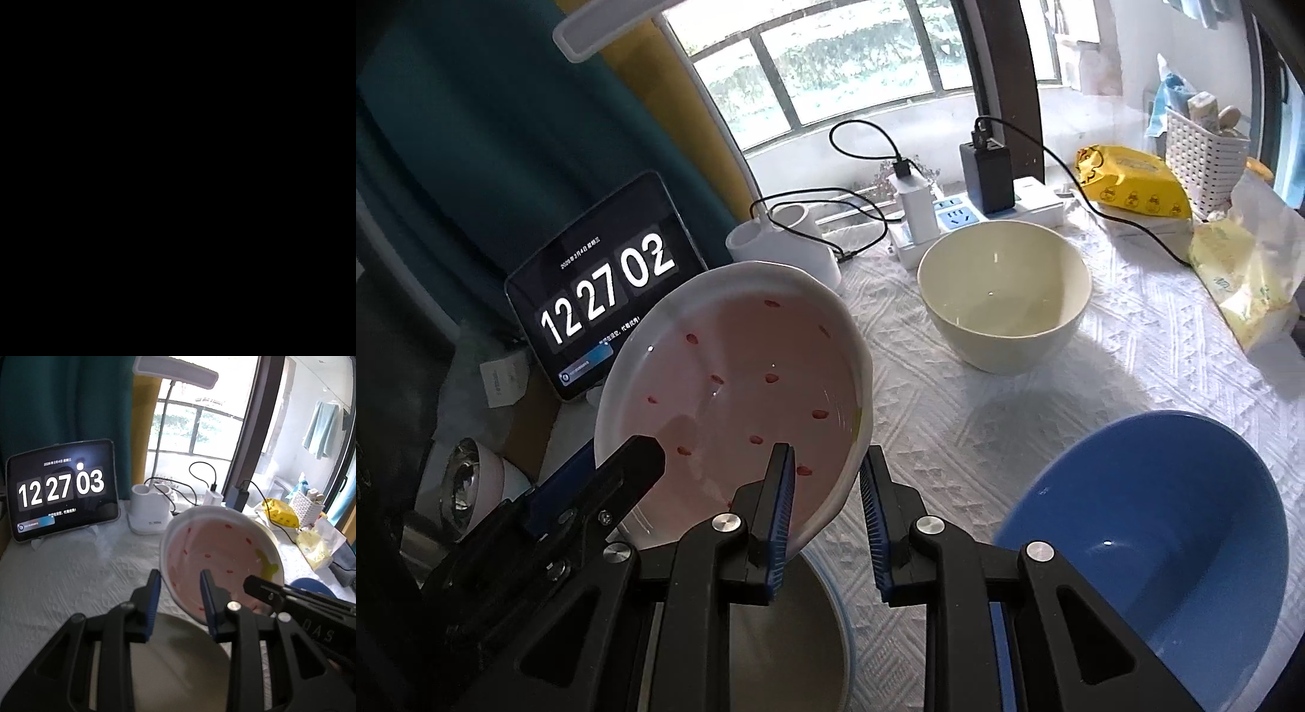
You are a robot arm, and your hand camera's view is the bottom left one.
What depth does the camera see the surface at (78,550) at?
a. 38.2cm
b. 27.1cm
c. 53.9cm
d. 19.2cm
b. 27.1cm
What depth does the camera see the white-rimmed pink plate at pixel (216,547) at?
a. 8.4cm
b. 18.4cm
b. 18.4cm
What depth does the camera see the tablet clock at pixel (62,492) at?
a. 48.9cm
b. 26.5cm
b. 26.5cm
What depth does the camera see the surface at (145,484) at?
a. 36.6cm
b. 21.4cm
a. 36.6cm
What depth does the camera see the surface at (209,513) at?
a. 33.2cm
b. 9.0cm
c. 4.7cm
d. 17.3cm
d. 17.3cm
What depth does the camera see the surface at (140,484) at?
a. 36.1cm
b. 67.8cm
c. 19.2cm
a. 36.1cm
